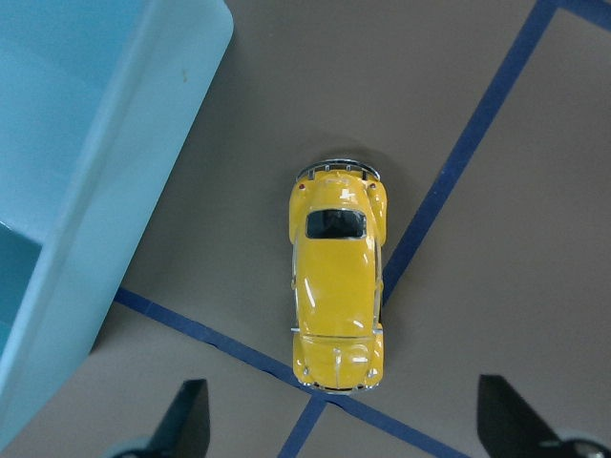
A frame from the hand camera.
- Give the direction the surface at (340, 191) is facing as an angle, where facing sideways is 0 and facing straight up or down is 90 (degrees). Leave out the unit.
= 46
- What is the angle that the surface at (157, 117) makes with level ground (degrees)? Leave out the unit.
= 84
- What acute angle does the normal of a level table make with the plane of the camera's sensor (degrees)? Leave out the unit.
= 76
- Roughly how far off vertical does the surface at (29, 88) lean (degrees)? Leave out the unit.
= 89
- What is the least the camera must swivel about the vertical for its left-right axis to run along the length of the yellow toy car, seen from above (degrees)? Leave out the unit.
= 89
